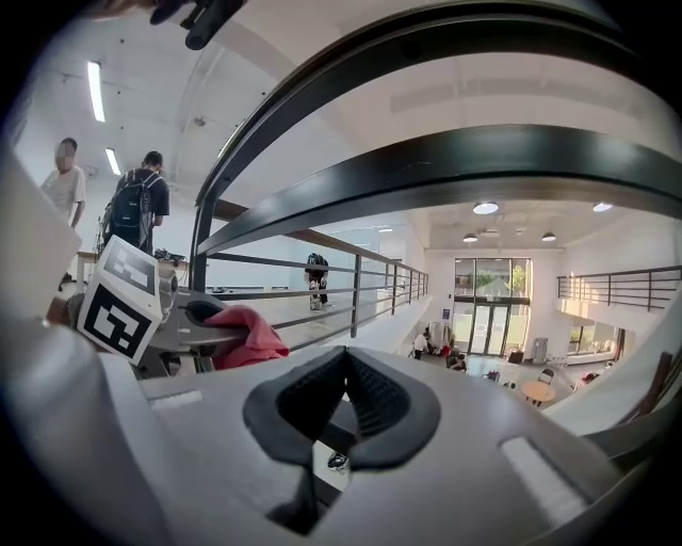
Estimate the distance from the camera to the surface at (x=204, y=255). Tell me briefly.
That's 1.3 ft.
Could you estimate how far the surface at (x=240, y=320) is from the camera? Tell me briefly.
0.6 ft, roughly.
Depth of the surface at (x=450, y=257) from the viewer? Tell me briefly.
The surface at (x=450, y=257) sits about 19.8 ft away.
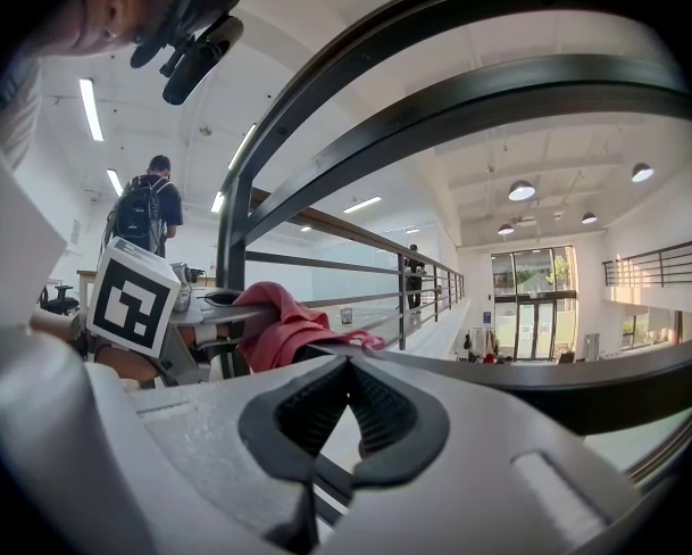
Estimate the distance from the camera to the surface at (x=501, y=338). Tell me briefly.
That's 15.8 ft.
Could you estimate how far the surface at (x=472, y=290) is from the camera? Tell me briefly.
18.3 ft, roughly.
Depth of the surface at (x=276, y=195) from the viewer? Tell me briefly.
The surface at (x=276, y=195) sits about 0.7 ft away.
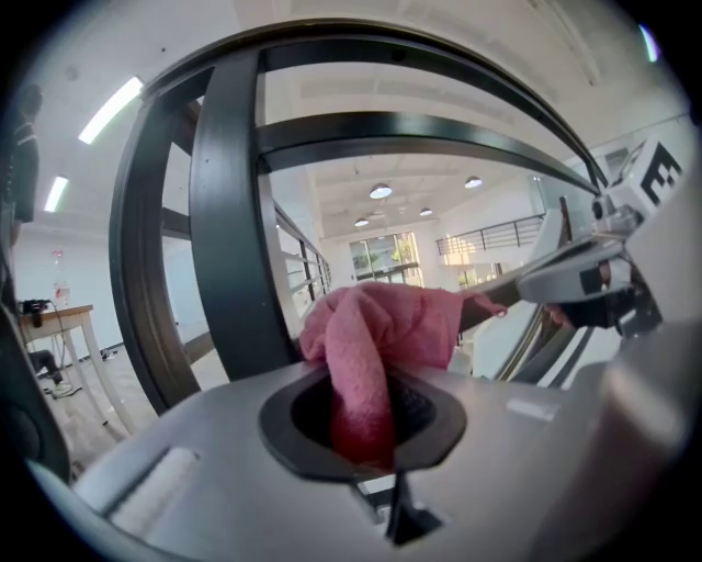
Estimate the distance from the camera to the surface at (x=360, y=149). Tell me briefly.
That's 0.4 ft.
Could you estimate how far the surface at (x=229, y=351) is from the camera? Tell me briefly.
0.3 ft, roughly.
Depth of the surface at (x=333, y=156) from the viewer? Tell me briefly.
The surface at (x=333, y=156) sits about 0.4 ft away.
